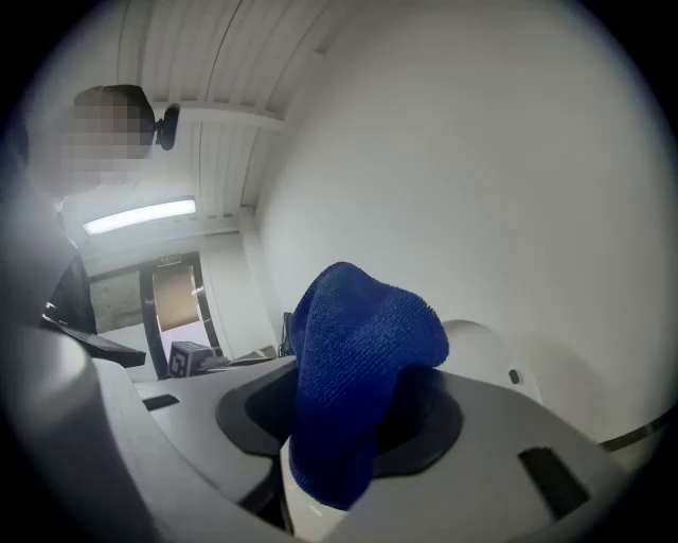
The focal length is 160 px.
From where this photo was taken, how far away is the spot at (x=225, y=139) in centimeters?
The depth is 89.7 cm.
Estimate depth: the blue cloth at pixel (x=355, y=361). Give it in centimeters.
It's roughly 6.4 cm from the lens.
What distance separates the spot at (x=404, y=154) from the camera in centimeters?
Maybe 39.2 cm.
